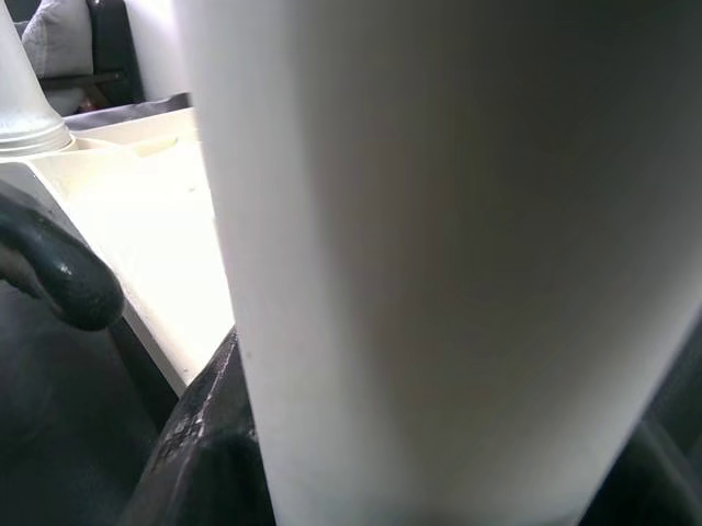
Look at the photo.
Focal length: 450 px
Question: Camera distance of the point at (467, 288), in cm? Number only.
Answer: 4.8

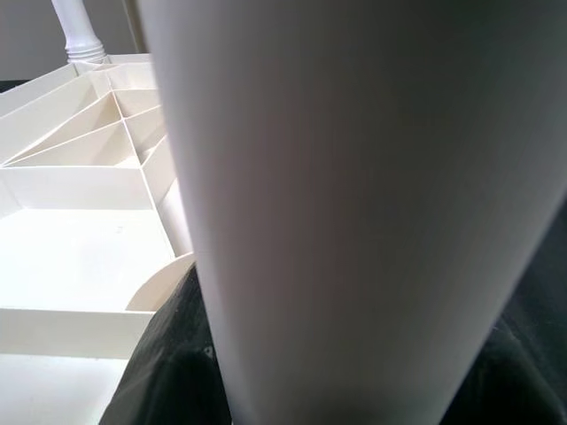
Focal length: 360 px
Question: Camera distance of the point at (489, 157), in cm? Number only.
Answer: 4.3

